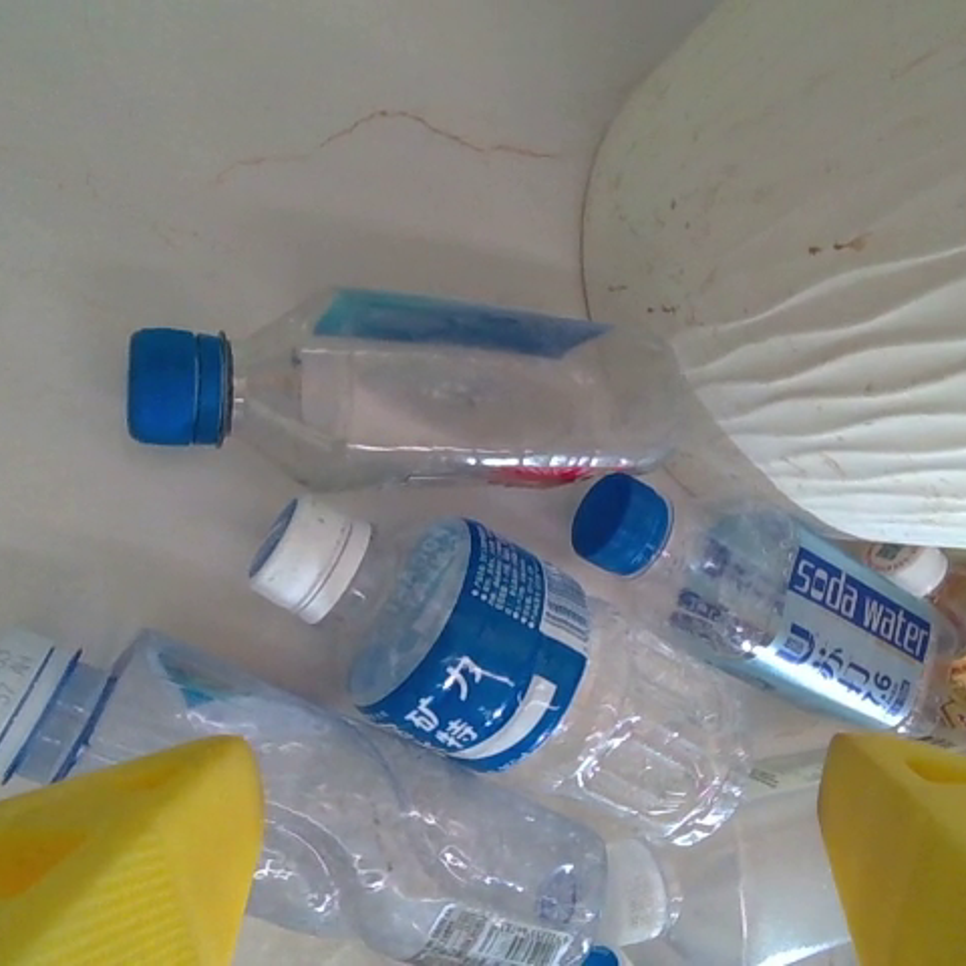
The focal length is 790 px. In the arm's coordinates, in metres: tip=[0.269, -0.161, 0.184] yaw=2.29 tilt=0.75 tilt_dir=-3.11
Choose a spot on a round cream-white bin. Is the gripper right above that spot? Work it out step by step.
Round cream-white bin: pixel (928, 302)
Where the gripper would land: (257, 654)
Error right in the image ≈ 0.118 m
Error up in the image ≈ 0.084 m
Image right, in the arm's axes = (cos(yaw), sin(yaw)) = (cos(2.29), sin(2.29)) = (-0.659, 0.752)
Image up, in the arm's axes = (-sin(yaw), cos(yaw)) = (-0.752, -0.659)
Move = error right · image right + error up · image up = 0.118 · (-0.659, 0.752) + 0.084 · (-0.752, -0.659) = (-0.141, 0.033) m
Goal = tip + move = (0.269, -0.161) + (-0.141, 0.033) = (0.128, -0.128) m
Length of the move = √((-0.141)² + 0.033²) = 0.145 m
Lined up (within 0.02 m)? 0.145 ≥ 0.02, so no
